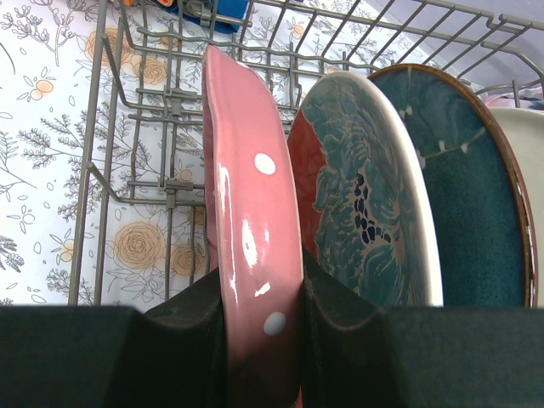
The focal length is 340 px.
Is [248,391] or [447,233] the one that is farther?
[447,233]

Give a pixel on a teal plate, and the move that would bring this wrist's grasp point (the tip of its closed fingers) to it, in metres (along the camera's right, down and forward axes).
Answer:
(458, 170), offset (0.084, -0.036, -0.003)

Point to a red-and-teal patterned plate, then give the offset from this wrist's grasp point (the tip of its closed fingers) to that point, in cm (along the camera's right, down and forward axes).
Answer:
[366,196], offset (4.8, -2.5, 1.5)

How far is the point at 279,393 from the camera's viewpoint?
0.093m

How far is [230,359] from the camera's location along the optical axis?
0.085 m

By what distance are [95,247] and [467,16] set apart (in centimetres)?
44.0

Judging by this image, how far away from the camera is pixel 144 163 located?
0.288 m

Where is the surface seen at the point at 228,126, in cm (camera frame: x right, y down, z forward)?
(-1.3, -2.4, 9.7)

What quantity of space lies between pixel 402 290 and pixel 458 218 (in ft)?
0.148

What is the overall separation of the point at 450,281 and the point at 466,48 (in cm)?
35.7

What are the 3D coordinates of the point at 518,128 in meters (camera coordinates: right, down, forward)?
(0.152, -0.049, 0.204)

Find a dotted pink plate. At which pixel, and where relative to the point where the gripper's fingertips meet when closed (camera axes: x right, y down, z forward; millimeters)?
(256,221), offset (-3, -15, -60)

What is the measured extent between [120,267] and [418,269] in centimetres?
24.0

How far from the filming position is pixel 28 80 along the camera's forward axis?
27.7cm

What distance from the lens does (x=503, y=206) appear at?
119 millimetres

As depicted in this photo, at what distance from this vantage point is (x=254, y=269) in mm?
87

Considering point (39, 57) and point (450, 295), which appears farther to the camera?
point (39, 57)

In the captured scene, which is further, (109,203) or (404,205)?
(109,203)

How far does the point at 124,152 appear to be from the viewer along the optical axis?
28.6cm

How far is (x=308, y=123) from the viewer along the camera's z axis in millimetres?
226
